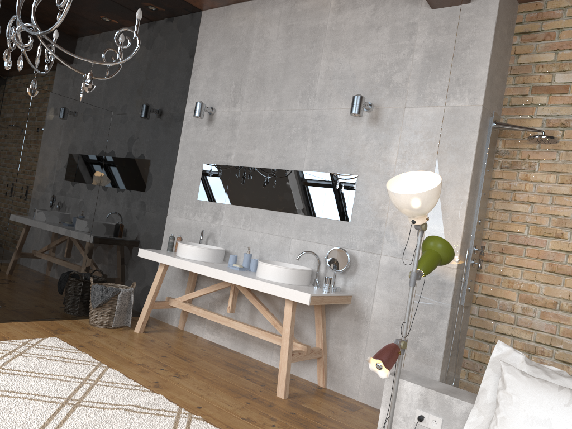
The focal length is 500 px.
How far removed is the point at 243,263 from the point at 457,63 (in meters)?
2.37

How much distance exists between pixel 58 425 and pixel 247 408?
3.75 ft

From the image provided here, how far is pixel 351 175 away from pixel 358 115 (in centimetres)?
47

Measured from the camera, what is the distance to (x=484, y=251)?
2.65 meters

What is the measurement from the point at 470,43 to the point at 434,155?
0.91m

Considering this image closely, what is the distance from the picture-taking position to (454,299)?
2.72m

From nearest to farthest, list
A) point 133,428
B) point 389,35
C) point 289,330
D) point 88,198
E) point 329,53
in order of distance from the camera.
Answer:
point 133,428 → point 289,330 → point 389,35 → point 329,53 → point 88,198

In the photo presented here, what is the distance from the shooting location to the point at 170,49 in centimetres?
515

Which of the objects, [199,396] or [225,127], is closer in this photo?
[199,396]

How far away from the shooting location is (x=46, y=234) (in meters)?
4.37

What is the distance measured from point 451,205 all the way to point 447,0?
1.69 meters

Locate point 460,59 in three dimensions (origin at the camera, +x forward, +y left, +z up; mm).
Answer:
(2866, -1010, 897)

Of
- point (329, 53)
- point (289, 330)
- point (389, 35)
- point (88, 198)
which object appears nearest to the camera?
point (289, 330)

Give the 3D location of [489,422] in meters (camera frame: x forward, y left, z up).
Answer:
(2.12, -0.87, -0.89)

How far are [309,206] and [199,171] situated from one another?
1.48 meters

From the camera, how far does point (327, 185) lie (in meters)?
4.10

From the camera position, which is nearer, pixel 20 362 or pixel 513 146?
pixel 513 146

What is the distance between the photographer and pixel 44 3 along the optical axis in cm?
414

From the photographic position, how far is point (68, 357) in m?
3.54

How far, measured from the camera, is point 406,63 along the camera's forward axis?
3.78 meters

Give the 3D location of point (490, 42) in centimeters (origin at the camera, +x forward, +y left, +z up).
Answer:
(277, -114, 96)

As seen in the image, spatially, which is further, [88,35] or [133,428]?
[88,35]

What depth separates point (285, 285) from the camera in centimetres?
367
